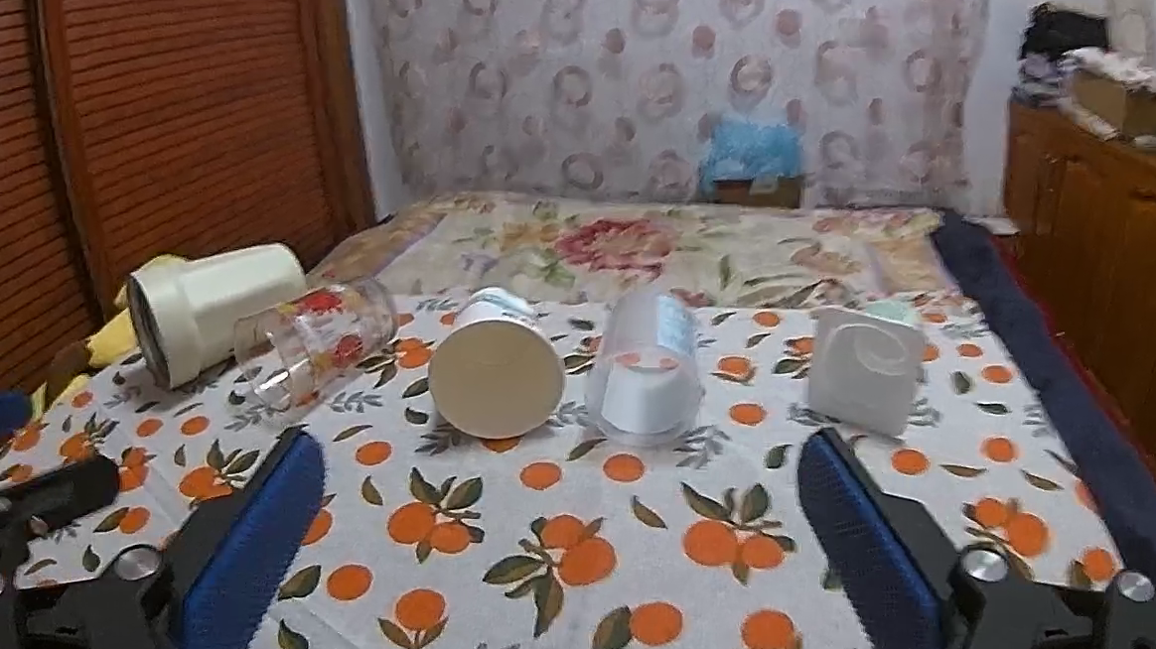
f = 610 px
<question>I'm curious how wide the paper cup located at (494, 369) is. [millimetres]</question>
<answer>About 71 mm.</answer>
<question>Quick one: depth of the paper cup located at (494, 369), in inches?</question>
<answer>It's roughly 12.3 in from the lens.</answer>
